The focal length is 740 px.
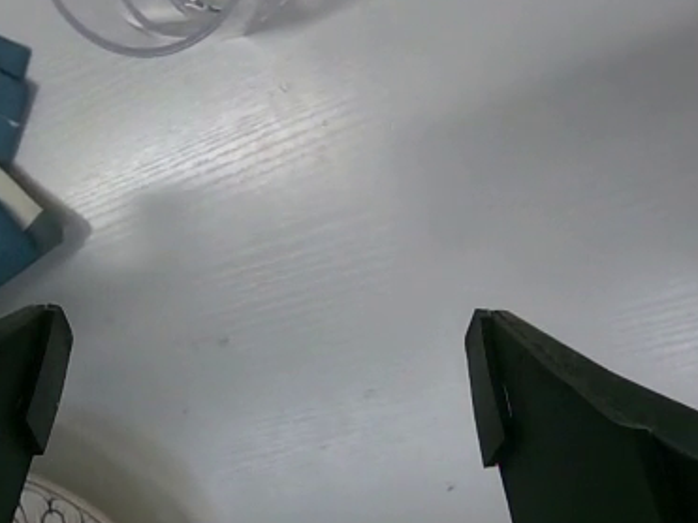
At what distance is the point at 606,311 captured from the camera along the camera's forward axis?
0.34 metres

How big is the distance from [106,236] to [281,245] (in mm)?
92

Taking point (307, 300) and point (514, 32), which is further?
point (307, 300)

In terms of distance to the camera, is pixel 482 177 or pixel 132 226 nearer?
pixel 482 177

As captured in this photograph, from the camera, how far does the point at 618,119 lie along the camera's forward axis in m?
0.31

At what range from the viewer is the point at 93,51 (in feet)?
1.13

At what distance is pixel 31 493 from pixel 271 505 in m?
0.14

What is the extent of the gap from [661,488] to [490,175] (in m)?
0.26

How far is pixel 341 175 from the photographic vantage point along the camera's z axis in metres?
0.34

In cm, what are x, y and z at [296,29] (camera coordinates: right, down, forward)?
(-2.4, -10.4, 32.5)

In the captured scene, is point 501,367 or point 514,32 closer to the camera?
point 501,367

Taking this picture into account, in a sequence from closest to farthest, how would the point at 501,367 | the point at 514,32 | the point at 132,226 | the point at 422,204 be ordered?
1. the point at 501,367
2. the point at 514,32
3. the point at 422,204
4. the point at 132,226

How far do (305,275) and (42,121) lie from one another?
15.4 cm

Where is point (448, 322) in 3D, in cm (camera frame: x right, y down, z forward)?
(4.6, 2.8, 35.0)

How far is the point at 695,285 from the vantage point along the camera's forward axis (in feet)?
1.07

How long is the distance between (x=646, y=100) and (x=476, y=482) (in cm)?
19.3

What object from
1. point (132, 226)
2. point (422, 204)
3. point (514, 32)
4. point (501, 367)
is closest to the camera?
point (501, 367)

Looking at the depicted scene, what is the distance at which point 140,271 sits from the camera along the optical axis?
1.216ft

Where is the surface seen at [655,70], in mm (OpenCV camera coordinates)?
(124, -78, 306)

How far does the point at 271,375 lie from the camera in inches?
14.70

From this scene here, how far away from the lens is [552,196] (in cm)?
32.6

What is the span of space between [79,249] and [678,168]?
11.16 inches

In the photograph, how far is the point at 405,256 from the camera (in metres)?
0.34
